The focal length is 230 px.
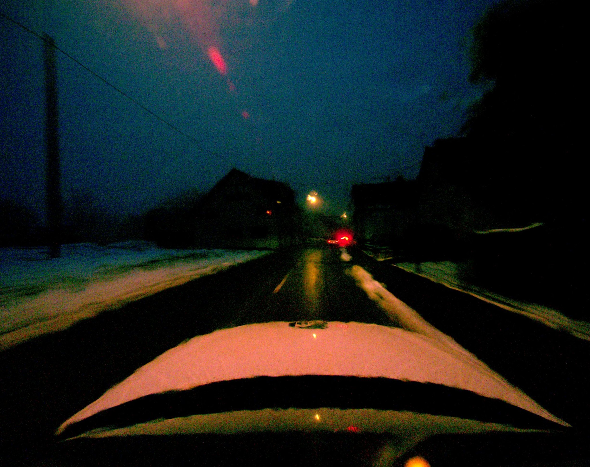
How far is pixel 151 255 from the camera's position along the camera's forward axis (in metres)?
11.7

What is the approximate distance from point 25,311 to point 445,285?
8.90 m

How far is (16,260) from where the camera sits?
35.8 ft

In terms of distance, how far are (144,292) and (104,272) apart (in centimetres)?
231

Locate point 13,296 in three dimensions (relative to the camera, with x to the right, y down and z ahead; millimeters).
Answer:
(-5728, 1276, 5073)

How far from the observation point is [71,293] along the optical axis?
5.60 m

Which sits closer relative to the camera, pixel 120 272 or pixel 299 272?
pixel 120 272

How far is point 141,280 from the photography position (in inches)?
280

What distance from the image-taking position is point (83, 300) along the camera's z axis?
522cm

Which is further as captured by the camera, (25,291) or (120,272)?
(120,272)

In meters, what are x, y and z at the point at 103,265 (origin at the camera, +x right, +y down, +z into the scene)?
(-6.39, 1.07, 8.19)

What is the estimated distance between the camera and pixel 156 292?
6406mm

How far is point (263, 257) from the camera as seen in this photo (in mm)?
16587

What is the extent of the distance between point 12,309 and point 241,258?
33.0ft

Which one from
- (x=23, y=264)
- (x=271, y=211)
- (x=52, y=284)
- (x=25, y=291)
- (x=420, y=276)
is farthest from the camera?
(x=271, y=211)

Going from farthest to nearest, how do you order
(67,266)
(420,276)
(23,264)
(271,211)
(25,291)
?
(271,211)
(23,264)
(67,266)
(420,276)
(25,291)

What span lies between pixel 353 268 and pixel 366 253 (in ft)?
28.3

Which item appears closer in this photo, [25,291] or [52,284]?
[25,291]

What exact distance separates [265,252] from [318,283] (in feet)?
42.2

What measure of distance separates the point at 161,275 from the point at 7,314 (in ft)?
12.8

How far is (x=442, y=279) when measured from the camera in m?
6.35

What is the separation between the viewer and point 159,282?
721 cm

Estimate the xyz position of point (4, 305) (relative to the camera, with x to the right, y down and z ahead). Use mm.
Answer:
(-5378, 1315, 4615)
